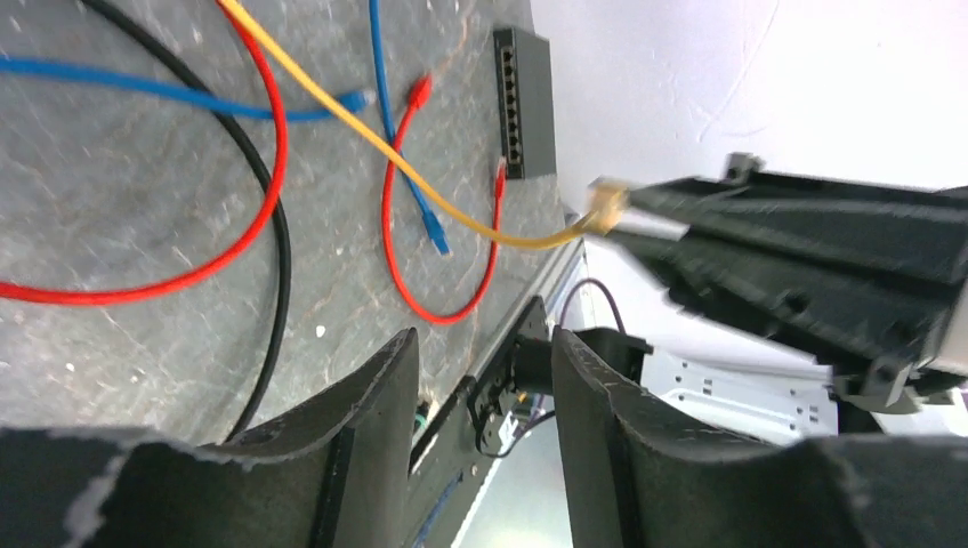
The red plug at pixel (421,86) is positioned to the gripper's left.
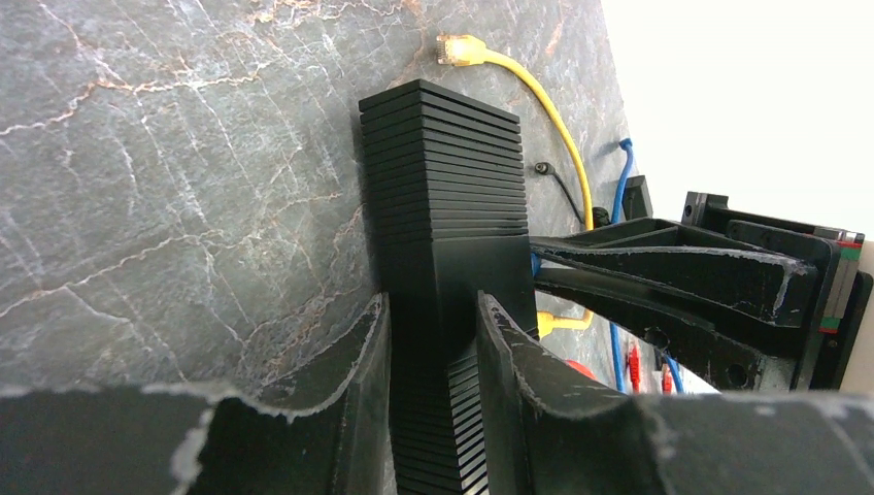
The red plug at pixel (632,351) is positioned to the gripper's right.
